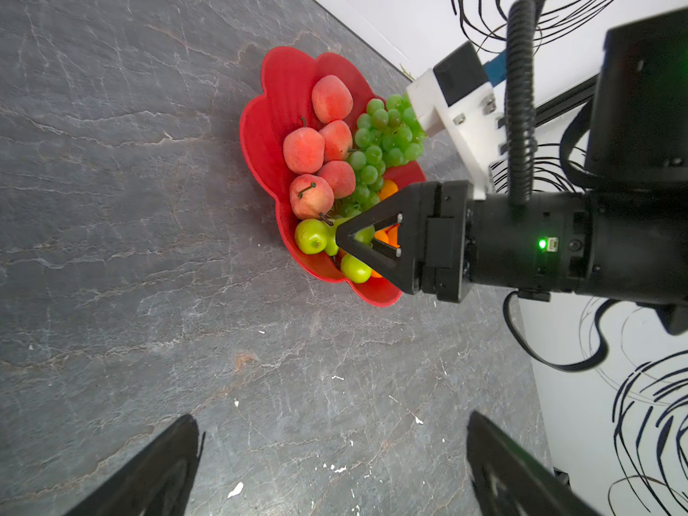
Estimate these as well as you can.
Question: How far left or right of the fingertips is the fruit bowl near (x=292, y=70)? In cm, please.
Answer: Roughly 3.9 cm left for the fruit bowl near (x=292, y=70).

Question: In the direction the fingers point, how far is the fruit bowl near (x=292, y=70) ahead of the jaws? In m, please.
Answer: 0.260 m more.

